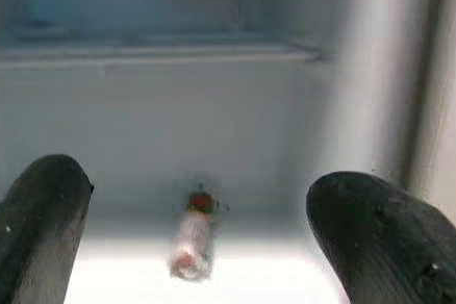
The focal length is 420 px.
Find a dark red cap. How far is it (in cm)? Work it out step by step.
Pixel: (201, 202)
Opposite edges: (189, 197), (213, 205)
Size in the image = √((213 - 189)² + (205 - 197)²) = 25 px
True size ≈ 2.7 cm
Depth = focal length × true size / size in the image = 420 × 2.7 / 25 = 45.4 cm
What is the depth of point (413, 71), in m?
0.208
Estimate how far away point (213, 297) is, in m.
0.343
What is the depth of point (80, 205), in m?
0.096
